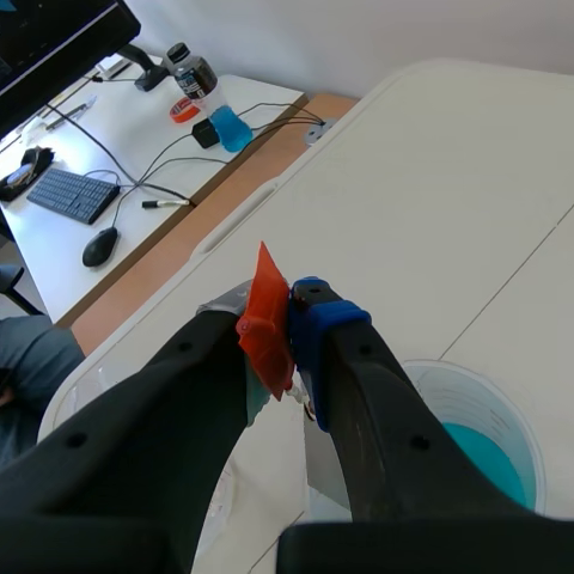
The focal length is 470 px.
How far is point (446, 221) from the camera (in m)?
0.373
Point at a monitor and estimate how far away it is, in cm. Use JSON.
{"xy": [14, 53], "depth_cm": 107.4}
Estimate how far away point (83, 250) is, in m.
0.994
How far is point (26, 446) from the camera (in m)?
1.040
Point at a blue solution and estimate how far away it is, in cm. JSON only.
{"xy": [233, 130], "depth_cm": 95.8}
